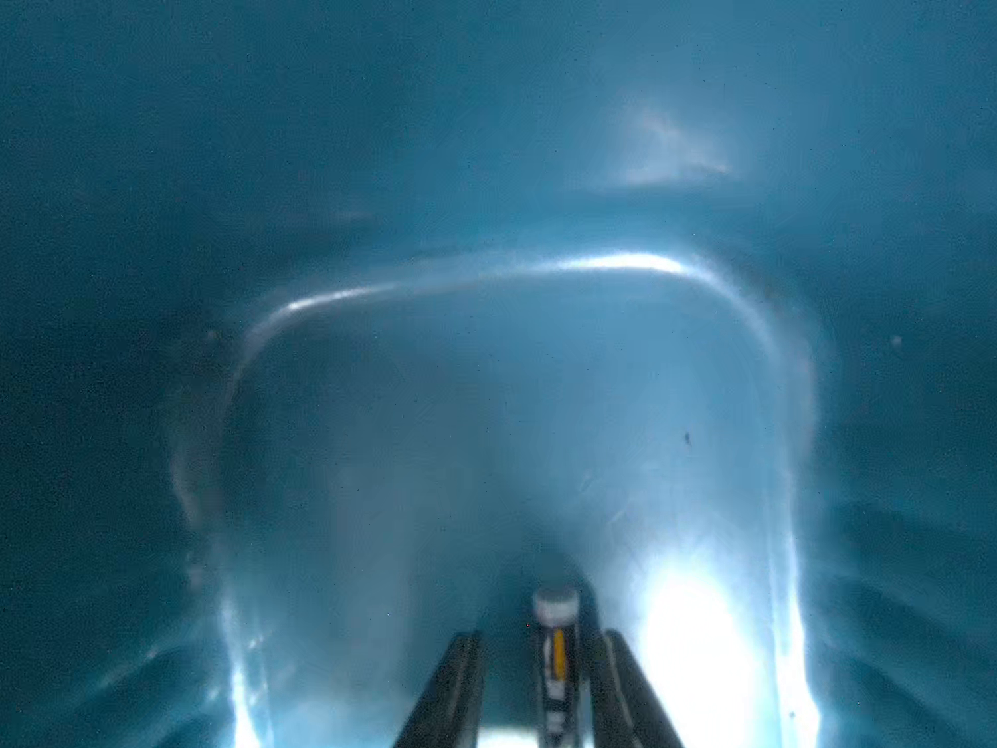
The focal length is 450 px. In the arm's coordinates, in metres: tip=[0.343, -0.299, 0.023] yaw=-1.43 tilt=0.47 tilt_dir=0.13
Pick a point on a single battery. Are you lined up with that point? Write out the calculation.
Single battery: at (557, 663)
Spot straight below the gripper: (548, 652)
Offset right in the image ≈ 0.002 m
Offset up in the image ≈ -0.002 m
Image right, in the arm's axes = (cos(yaw), sin(yaw)) = (cos(-1.43), sin(-1.43)) = (0.140, -0.990)
Image up, in the arm's axes = (-sin(yaw), cos(yaw)) = (0.990, 0.140)
Move = offset right × image right + offset up × image up = 0.002 × (0.140, -0.990) + (-0.002) × (0.990, 0.140) = (-0.002, -0.002) m
Target = tip + move = (0.343, -0.299) + (-0.002, -0.002) = (0.341, -0.301) m
Distance to move = √((-0.002)² + (-0.002)²) = 0.003 m
Lined up (within 0.02 m)? 0.003 < 0.02, so yes
